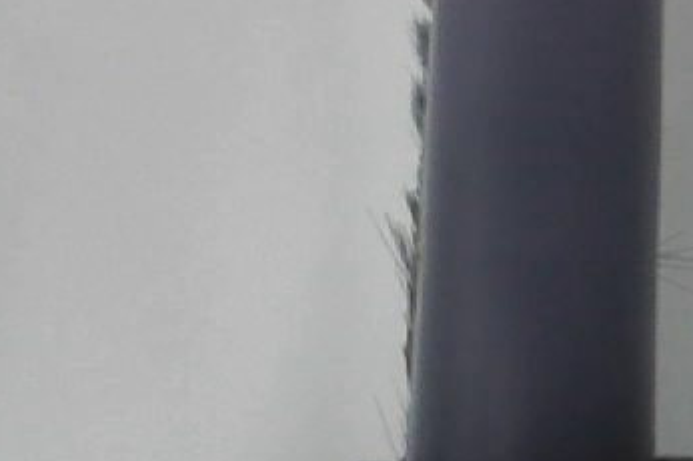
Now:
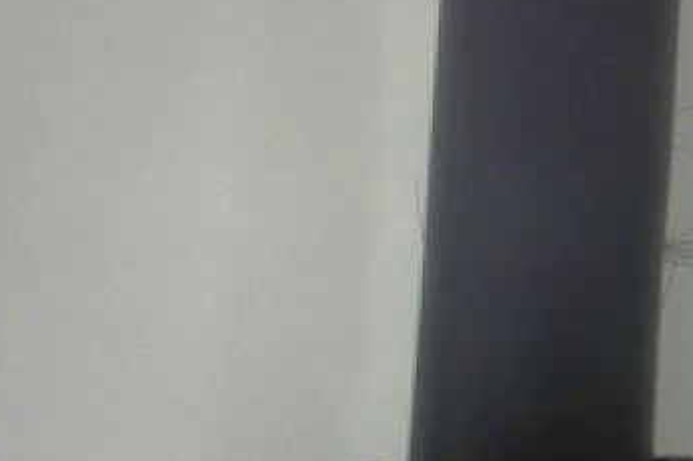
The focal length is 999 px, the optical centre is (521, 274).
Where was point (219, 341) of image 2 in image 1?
out of view
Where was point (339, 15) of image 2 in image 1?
out of view
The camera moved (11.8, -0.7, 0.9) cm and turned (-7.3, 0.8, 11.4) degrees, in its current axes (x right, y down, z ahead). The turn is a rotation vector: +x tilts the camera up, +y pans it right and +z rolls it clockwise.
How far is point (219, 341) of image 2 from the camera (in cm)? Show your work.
In image 1: out of view, so can't triangulate
Estimated depth ~ 26.6 cm
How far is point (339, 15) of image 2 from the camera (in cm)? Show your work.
In image 1: out of view, so can't triangulate
Estimated depth ~ 25.6 cm
